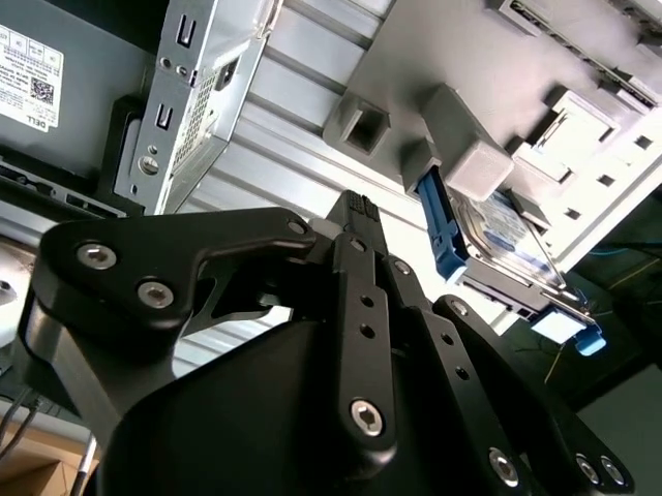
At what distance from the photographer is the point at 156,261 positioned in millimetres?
79

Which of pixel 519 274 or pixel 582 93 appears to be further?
pixel 582 93

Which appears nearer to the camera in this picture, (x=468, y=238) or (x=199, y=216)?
(x=199, y=216)

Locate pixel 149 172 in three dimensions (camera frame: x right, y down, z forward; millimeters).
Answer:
(-87, -36, 197)

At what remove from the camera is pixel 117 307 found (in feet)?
0.22

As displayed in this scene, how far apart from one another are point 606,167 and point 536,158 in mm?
74

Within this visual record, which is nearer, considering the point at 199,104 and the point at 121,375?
the point at 121,375

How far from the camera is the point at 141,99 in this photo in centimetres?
18.9

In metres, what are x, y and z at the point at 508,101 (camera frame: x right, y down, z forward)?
(0.144, -0.116, 0.327)

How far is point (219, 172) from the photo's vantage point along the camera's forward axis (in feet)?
1.25

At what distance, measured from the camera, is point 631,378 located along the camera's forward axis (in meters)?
1.60

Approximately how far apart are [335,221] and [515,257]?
15.9 centimetres

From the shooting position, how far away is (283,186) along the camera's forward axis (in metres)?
0.39

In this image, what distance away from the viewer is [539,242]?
1.029 feet

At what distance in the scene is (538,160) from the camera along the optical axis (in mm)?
342

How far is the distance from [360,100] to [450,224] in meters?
0.13

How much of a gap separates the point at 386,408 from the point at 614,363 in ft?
6.44

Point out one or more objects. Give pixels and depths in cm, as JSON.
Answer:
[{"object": "holder", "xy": [467, 155], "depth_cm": 21.0}, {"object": "disk", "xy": [506, 242], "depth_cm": 27.4}]
